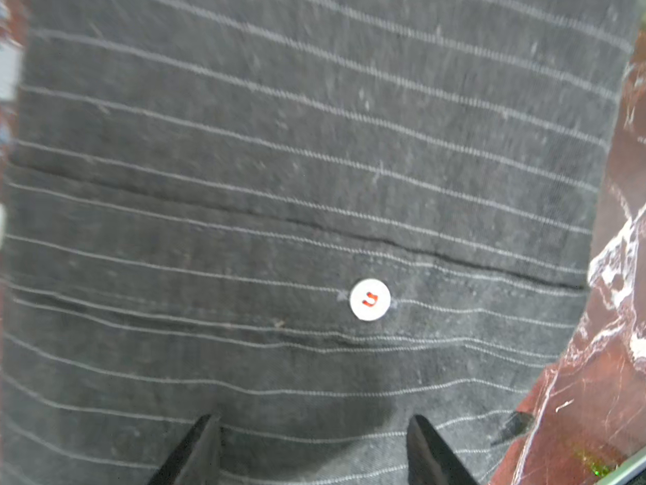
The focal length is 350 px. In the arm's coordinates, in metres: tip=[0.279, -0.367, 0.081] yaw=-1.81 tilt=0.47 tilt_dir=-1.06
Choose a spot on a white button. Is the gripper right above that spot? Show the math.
White button: at (369, 294)
Spot straight below the gripper: (305, 427)
Gap right in the image ≈ 0.019 m
Gap up in the image ≈ 0.035 m
Image right, in the arm's axes = (cos(yaw), sin(yaw)) = (cos(-1.81), sin(-1.81)) = (-0.237, -0.972)
Image up, in the arm's axes = (-sin(yaw), cos(yaw)) = (0.972, -0.237)
Move = gap right × image right + gap up × image up = 0.019 × (-0.237, -0.972) + 0.035 × (0.972, -0.237) = (0.030, -0.027) m
Goal = tip + move = (0.279, -0.367) + (0.030, -0.027) = (0.309, -0.394) m
Length of the move = √(0.030² + (-0.027)²) = 0.040 m
Lined up (within 0.02 m)? 0.040 ≥ 0.02, so no
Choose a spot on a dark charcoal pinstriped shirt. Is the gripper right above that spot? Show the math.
Dark charcoal pinstriped shirt: at (311, 111)
Spot straight below the gripper: (305, 427)
Gap right in the image ≈ 0.003 m
Gap up in the image ≈ 0.081 m
Image right, in the arm's axes = (cos(yaw), sin(yaw)) = (cos(-1.81), sin(-1.81)) = (-0.237, -0.972)
Image up, in the arm's axes = (-sin(yaw), cos(yaw)) = (0.972, -0.237)
Move = gap right × image right + gap up × image up = 0.003 × (-0.237, -0.972) + 0.081 × (0.972, -0.237) = (0.078, -0.022) m
Goal = tip + move = (0.279, -0.367) + (0.078, -0.022) = (0.357, -0.389) m
Length of the move = √(0.078² + (-0.022)²) = 0.081 m
Lined up (within 0.02 m)? 0.081 ≥ 0.02, so no
